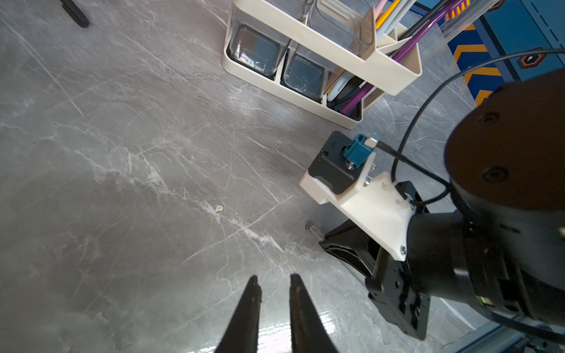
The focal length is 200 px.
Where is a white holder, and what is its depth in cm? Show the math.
Position in the image: (373, 205)
Opposite edges: (351, 220), (387, 172)
Apparent size = √((387 - 351)² + (220 - 172)²) = 60 px
True size ≈ 4.9 cm
Distance from the camera = focal length × true size / apparent size = 200 × 4.9 / 60 = 16.3 cm
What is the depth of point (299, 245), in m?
0.233
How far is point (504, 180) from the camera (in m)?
0.073
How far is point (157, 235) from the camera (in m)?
0.186
